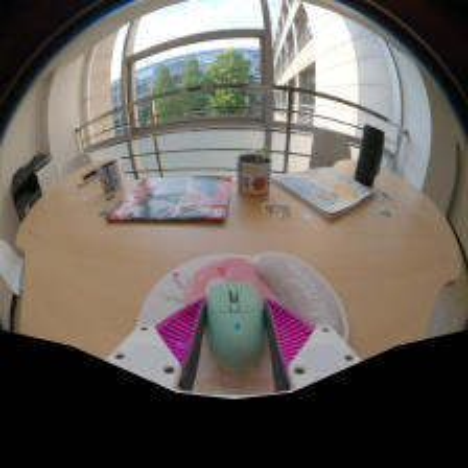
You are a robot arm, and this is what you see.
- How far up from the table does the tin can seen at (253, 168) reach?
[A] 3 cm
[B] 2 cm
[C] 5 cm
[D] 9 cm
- [D] 9 cm
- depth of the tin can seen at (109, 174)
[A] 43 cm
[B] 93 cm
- [A] 43 cm
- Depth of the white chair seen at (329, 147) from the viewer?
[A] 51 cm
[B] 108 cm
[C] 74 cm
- [B] 108 cm
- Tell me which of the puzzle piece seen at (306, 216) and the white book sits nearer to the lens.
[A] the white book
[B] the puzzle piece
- [B] the puzzle piece
